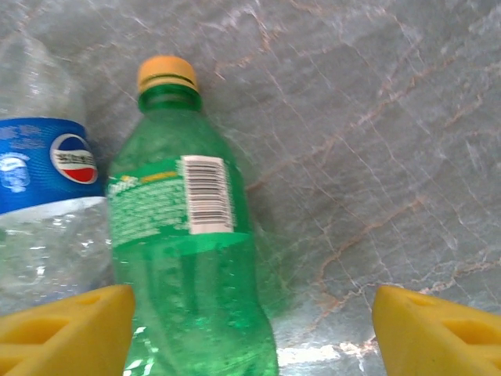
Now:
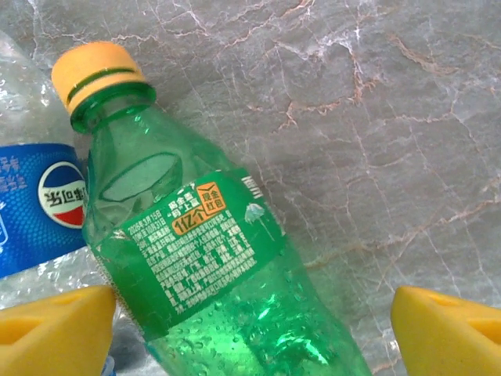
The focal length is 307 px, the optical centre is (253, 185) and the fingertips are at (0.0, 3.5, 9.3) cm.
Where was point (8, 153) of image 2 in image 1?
[34, 123]
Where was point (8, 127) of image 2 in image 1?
[35, 105]
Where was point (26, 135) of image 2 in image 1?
[48, 112]
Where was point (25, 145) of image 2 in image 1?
[47, 118]
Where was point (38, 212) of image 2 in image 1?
[51, 166]
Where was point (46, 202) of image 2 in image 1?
[57, 160]
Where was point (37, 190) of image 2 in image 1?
[49, 150]
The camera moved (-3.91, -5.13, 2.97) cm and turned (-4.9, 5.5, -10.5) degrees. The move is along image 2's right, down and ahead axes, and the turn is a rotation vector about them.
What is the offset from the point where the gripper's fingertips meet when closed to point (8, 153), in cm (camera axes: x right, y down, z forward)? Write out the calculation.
In image 1: (34, 123)
Lens distortion: small
With the camera's turn undone = (34, 123) rotated by (4.9, -5.5, 10.5) degrees = (-1, 43)
Parallax in y = 43 - 153 = -110 px
Pixels from centre = 43 - 185 = -142 px
Depth = (focal length * move down - pixels from centre * move ahead) / parallax = (307 * (-5.13) - (-142) * 2.97) / (-110) = (-1574.91 - (-421.74)) / (-110) = -1153.17 / (-110) = 10.5 cm
Right of the camera = (x - centre x) * depth / focal length = (8 - 253) * 10.5 / 307 = -8.4 cm
Down from the camera = (y - centre y) * depth / focal length = (153 - 185) * 10.5 / 307 = -1.1 cm
Offset = (right, down, depth) - fingertips = (-8.4, -1.1, 10.5) - (0.0, 3.5, 9.3) = (-8.4, -4.6, 1.2) cm
Between the fingers? no
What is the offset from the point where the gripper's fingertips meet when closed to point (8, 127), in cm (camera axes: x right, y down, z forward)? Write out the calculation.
In image 1: (35, 105)
Lens distortion: small
With the camera's turn undone = (35, 105) rotated by (4.9, -5.5, 10.5) degrees = (2, 23)
Parallax in y = 23 - 127 = -104 px
Pixels from centre = 23 - 185 = -162 px
Depth = (focal length * move down - pixels from centre * move ahead) / parallax = (307 * (-5.13) - (-162) * 2.97) / (-104) = (-1574.91 - (-481.14)) / (-104) = -1093.77 / (-104) = 10.5 cm
Right of the camera = (x - centre x) * depth / focal length = (8 - 253) * 10.5 / 307 = -8.4 cm
Down from the camera = (y - centre y) * depth / focal length = (127 - 185) * 10.5 / 307 = -2.0 cm
Offset = (right, down, depth) - fingertips = (-8.4, -2.0, 10.5) - (0.0, 3.5, 9.3) = (-8.4, -5.5, 1.2) cm
Between the fingers? no
